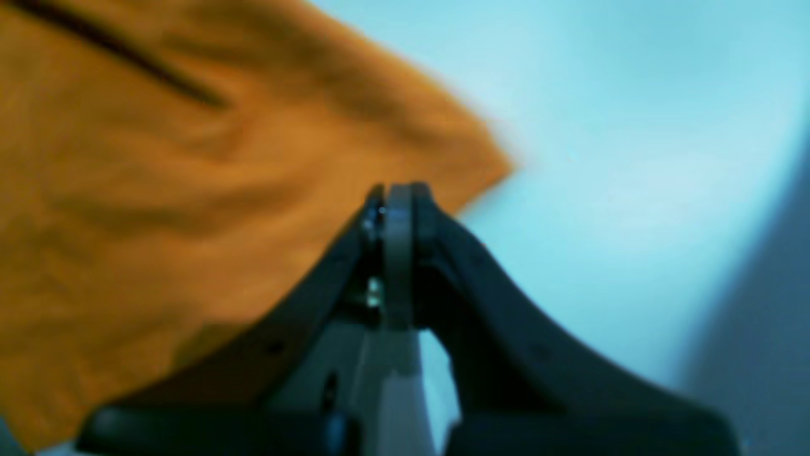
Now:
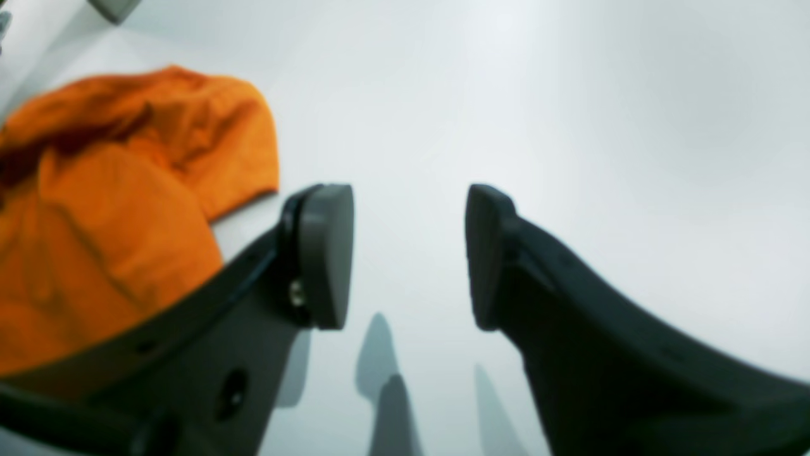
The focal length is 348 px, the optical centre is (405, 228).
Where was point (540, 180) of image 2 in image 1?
out of view
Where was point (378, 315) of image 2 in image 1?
out of view
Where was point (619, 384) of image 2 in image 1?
on the gripper
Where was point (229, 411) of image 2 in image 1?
on the gripper
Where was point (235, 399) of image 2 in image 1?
on the gripper
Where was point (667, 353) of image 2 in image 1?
on the gripper
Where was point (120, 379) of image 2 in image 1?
on the gripper
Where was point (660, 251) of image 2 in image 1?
out of view
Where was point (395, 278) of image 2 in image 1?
out of view
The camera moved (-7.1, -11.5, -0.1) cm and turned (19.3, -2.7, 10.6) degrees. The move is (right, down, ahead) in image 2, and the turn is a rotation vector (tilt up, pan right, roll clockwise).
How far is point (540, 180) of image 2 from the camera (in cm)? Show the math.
In image 1: out of view, so can't triangulate
Depth ≈ 21.1 cm
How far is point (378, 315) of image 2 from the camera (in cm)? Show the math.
In image 1: out of view, so can't triangulate
Depth ≈ 20.4 cm
